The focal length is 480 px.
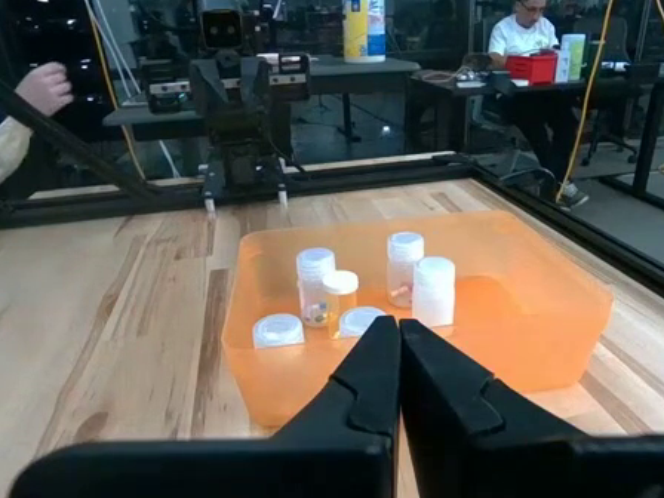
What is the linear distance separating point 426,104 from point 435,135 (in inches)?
9.71

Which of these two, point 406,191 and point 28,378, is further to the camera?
point 406,191

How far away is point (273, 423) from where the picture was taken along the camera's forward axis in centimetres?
31.6

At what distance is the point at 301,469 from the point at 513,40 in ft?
10.30

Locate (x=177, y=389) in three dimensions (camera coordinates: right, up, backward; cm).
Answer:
(-11.4, -10.3, -35.8)

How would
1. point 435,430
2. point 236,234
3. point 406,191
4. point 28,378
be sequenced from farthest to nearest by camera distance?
1. point 406,191
2. point 236,234
3. point 28,378
4. point 435,430

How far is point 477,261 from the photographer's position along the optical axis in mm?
470

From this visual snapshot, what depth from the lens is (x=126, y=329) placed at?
43.8cm

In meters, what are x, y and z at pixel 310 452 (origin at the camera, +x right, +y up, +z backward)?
(-0.002, -0.015, -0.034)

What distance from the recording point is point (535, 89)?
7.932 feet

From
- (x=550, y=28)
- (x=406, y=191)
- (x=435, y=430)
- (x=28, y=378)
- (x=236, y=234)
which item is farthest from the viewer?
(x=550, y=28)

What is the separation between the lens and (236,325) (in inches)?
12.95

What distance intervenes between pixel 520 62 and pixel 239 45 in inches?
94.82

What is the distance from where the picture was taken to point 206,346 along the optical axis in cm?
40.4

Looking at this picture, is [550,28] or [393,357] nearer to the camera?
[393,357]

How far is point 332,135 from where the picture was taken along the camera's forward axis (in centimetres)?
338.5

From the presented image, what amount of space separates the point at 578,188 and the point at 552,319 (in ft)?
11.36

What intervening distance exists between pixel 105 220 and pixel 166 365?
1.326 ft

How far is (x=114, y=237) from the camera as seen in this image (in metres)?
0.65

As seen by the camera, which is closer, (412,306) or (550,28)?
(412,306)

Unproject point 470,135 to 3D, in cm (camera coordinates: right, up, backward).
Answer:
(91.6, 74.7, -312.8)

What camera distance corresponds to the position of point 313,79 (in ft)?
4.15

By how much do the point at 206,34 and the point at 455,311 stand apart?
0.40 meters
